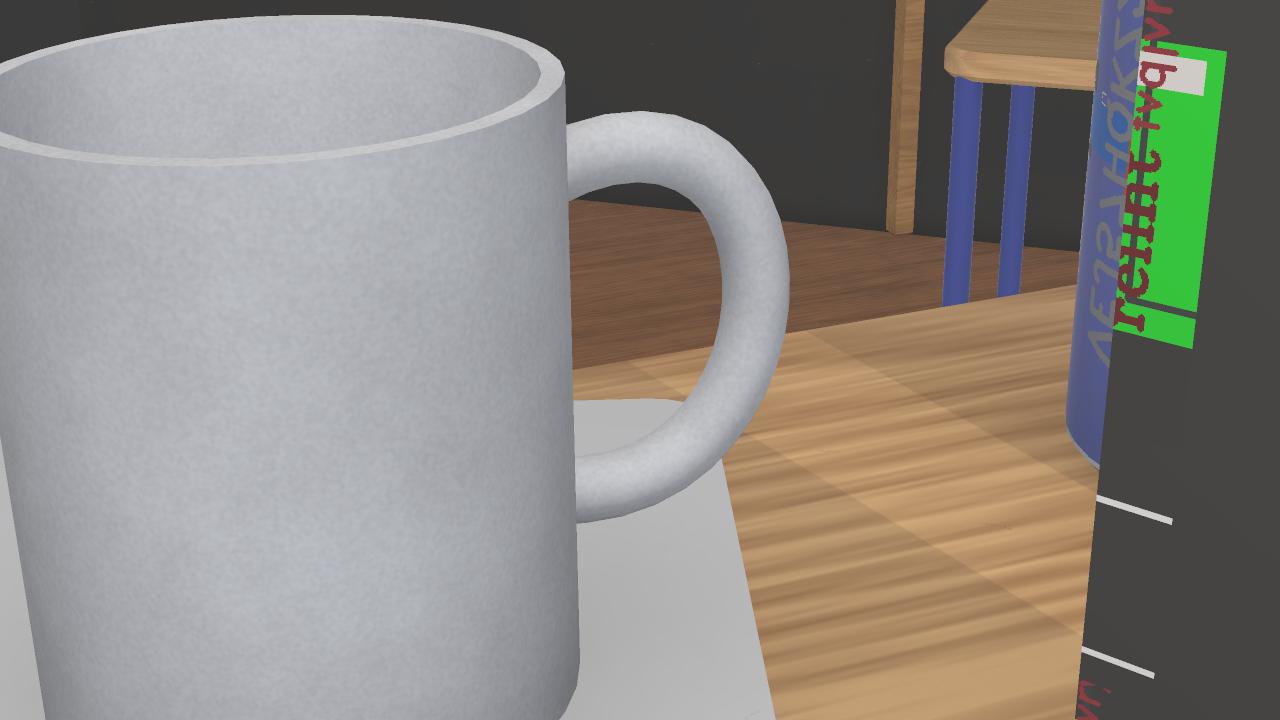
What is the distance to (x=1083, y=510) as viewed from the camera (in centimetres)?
31.0

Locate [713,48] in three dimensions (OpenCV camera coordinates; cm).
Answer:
(10.9, -46.2, 271.7)

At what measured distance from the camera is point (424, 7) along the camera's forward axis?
2.856 m

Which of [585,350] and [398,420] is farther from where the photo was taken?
[585,350]

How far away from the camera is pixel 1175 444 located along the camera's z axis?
0.439 feet

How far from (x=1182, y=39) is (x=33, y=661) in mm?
202

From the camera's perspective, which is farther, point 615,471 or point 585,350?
point 585,350

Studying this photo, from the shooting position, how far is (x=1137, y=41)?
287 millimetres

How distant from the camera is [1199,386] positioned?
13.1 centimetres

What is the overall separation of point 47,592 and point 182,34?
0.081 meters

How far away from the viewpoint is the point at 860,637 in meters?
0.273

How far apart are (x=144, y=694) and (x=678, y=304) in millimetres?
2241

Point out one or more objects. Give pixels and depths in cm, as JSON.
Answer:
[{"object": "mug", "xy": [328, 364], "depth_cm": 20.8}]

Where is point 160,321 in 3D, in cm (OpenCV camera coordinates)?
(-5.3, -0.4, 20.4)

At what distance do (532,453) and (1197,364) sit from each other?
0.378ft

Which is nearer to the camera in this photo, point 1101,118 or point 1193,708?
point 1193,708

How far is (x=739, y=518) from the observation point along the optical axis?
12.13 inches

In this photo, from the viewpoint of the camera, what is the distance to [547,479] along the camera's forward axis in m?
0.237
